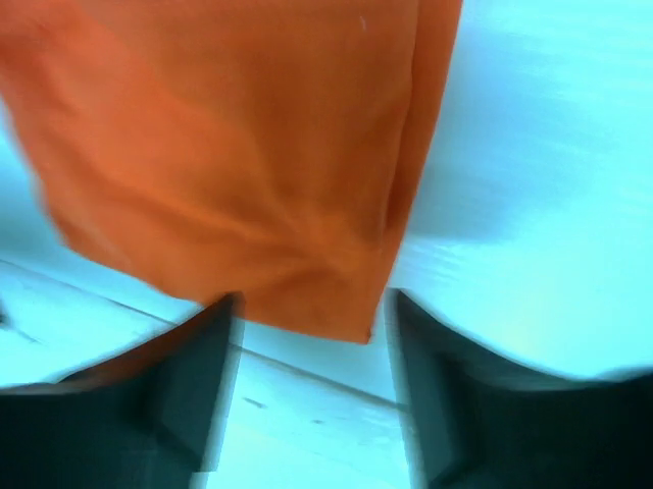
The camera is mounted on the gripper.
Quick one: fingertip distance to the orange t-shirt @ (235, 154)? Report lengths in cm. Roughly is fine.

7 cm

